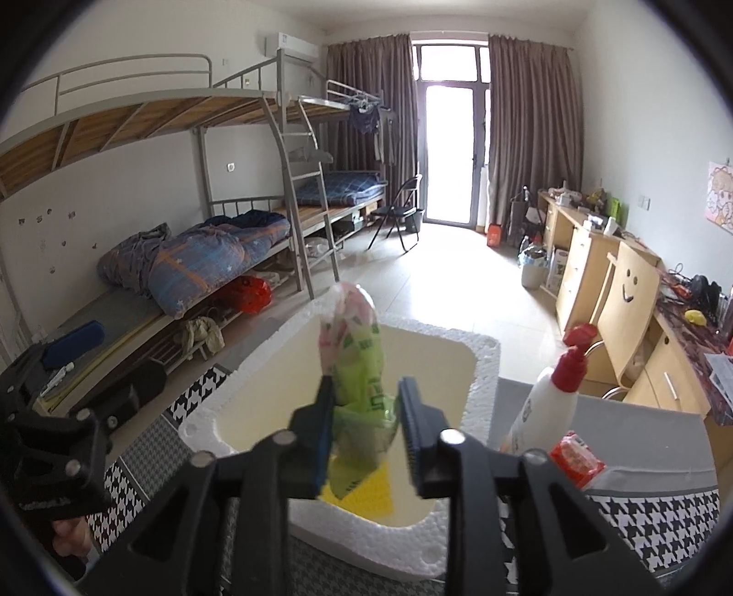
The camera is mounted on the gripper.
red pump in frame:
yes
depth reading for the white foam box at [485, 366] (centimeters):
18
